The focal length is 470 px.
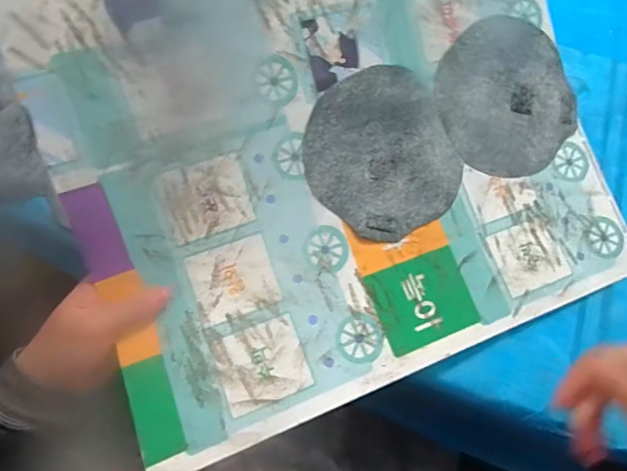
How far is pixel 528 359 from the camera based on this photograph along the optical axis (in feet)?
1.38

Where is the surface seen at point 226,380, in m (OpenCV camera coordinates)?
(-0.067, 0.111, 0.376)

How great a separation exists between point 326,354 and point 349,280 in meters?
0.06

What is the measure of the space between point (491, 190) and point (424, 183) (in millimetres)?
69

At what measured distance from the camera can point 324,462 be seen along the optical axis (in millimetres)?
490

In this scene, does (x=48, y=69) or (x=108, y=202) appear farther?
(x=108, y=202)

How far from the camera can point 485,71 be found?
0.44 metres

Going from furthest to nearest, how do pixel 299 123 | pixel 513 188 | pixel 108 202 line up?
pixel 513 188 > pixel 299 123 > pixel 108 202

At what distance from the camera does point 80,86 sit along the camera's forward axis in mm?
332

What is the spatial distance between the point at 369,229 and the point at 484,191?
12.0 centimetres

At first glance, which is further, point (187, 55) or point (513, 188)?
point (513, 188)

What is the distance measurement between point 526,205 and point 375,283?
6.58 inches

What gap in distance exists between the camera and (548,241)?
17.44 inches

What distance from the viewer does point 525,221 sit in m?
0.44

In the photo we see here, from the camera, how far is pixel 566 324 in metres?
0.43

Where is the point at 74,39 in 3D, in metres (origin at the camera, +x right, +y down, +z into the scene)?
(-0.168, -0.138, 0.328)

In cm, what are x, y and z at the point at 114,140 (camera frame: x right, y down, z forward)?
(-14.7, -7.1, 35.0)

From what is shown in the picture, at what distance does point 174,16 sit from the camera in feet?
1.14

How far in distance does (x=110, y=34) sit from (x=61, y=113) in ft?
0.22

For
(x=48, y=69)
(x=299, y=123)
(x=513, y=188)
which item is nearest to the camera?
(x=48, y=69)

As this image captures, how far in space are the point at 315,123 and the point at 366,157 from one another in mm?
55

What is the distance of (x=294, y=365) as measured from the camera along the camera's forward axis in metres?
0.39
